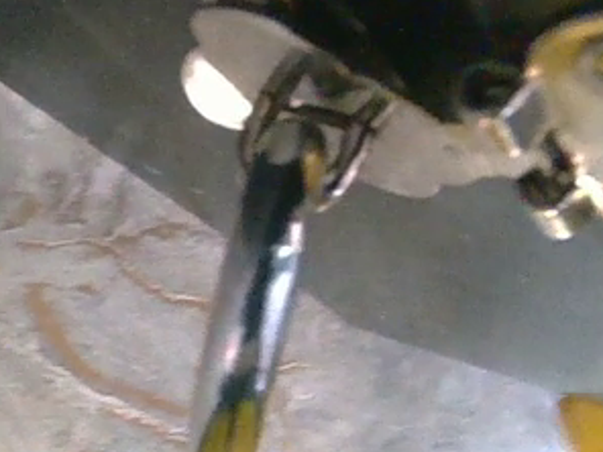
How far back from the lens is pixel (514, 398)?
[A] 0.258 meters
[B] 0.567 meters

A

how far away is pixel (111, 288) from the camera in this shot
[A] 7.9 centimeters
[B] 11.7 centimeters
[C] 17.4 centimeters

B

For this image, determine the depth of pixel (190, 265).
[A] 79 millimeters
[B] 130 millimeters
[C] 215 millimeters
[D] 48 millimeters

B

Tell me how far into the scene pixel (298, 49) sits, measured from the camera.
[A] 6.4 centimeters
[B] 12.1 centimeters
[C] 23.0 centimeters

A

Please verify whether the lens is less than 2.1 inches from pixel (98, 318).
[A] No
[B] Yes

A

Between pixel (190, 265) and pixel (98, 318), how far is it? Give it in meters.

0.019 meters

